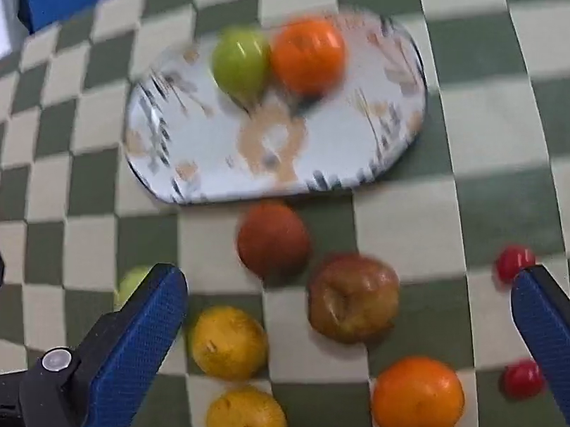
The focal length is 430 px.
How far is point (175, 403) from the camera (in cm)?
31.7
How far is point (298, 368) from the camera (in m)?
0.310
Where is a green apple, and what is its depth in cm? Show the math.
Pixel: (238, 62)
Edges: (240, 27), (240, 102)
Size in the image = 102 - 27 = 75 px
Actual size ~ 6.4 cm
Depth = focal length * actual size / size in the image = 430 * 6.4 / 75 = 36.7 cm
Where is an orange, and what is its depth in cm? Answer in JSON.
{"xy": [419, 396], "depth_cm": 24.9}
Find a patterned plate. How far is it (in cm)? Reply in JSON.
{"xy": [192, 145], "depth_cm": 38.3}
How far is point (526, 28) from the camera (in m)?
0.361
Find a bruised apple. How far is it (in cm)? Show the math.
Pixel: (352, 291)
Edges: (308, 298), (398, 298)
Size in the image = 398 - 308 = 90 px
Actual size ~ 6.0 cm
Depth = focal length * actual size / size in the image = 430 * 6.0 / 90 = 28.7 cm
